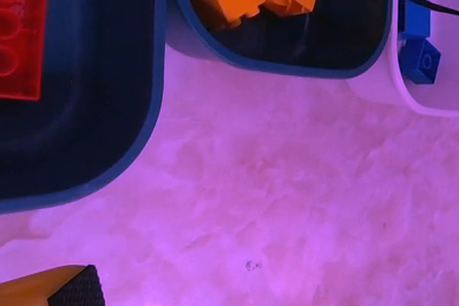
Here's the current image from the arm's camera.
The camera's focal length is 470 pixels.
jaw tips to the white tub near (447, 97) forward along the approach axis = 301 mm
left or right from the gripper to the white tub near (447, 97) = right
